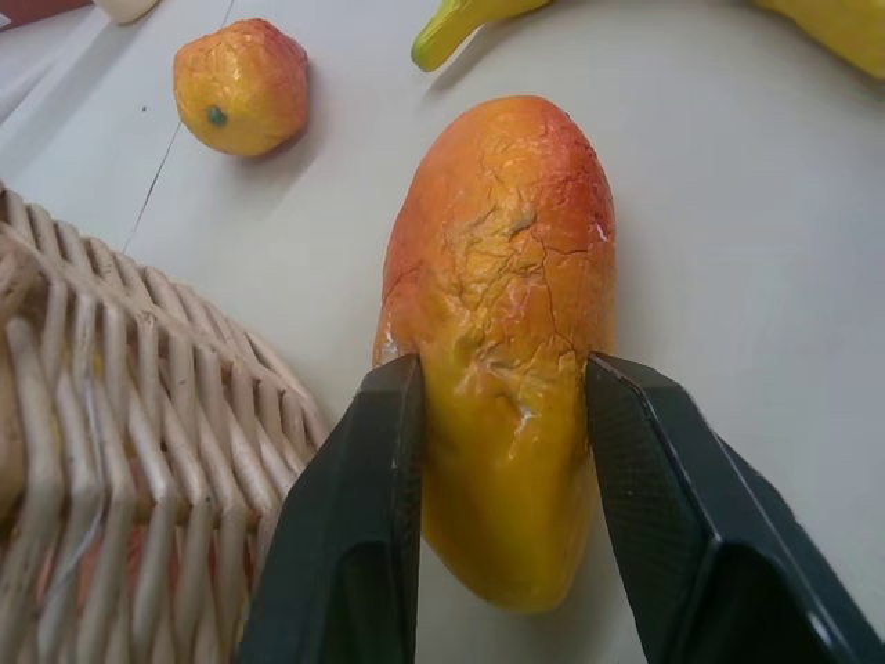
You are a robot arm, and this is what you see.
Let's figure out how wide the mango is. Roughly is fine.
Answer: around 4 cm
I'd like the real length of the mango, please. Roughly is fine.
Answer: around 10 cm
